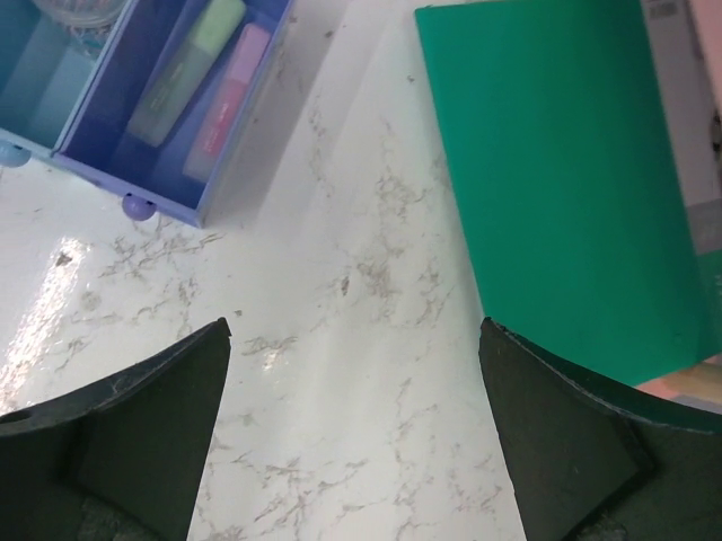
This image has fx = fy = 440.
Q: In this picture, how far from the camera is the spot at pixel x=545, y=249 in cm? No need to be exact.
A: about 33 cm
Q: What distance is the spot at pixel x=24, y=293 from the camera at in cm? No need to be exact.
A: about 28 cm
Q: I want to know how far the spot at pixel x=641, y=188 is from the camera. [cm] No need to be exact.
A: about 35 cm
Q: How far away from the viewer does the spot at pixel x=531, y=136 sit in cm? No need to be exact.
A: about 34 cm
